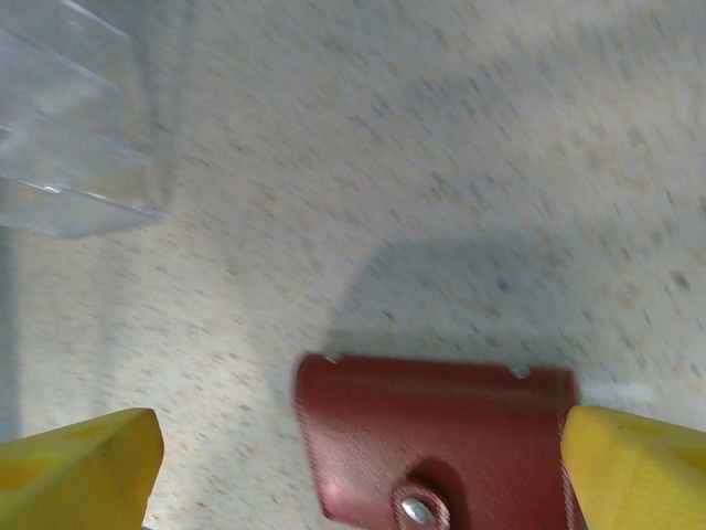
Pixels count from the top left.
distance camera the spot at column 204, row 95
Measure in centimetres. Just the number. 20.0
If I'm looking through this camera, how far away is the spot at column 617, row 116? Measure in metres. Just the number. 0.125
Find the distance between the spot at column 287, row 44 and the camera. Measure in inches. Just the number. 6.9
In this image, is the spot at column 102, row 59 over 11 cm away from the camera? Yes
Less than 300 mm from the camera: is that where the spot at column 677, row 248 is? Yes
